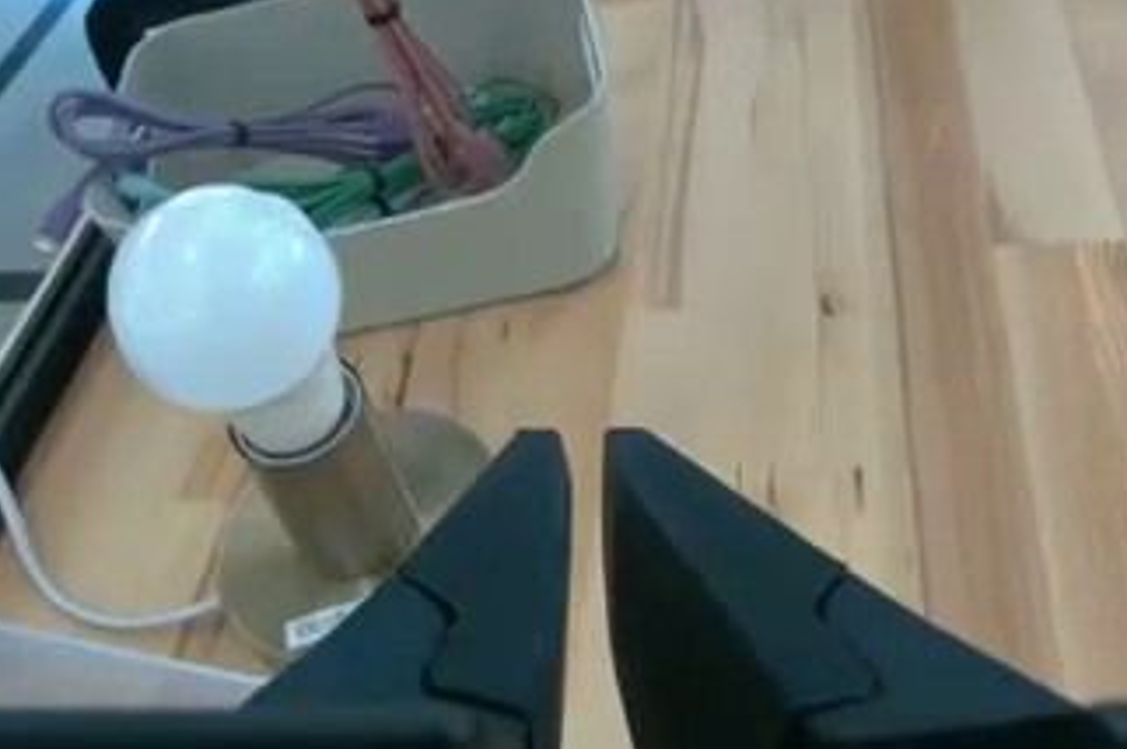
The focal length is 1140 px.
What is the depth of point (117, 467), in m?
0.425
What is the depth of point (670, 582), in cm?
8.0
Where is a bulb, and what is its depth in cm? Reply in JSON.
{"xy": [222, 267], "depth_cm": 27.1}
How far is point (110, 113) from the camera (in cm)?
43.2
